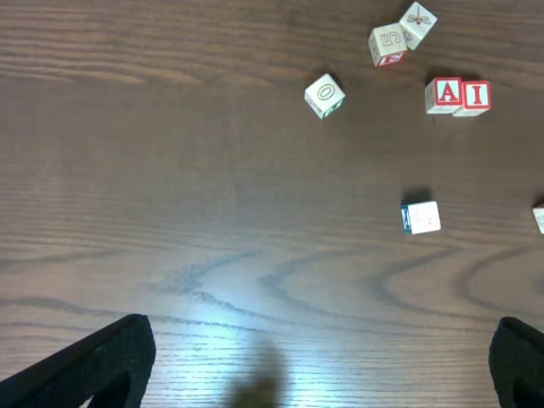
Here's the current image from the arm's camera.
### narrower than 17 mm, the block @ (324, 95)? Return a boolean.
False

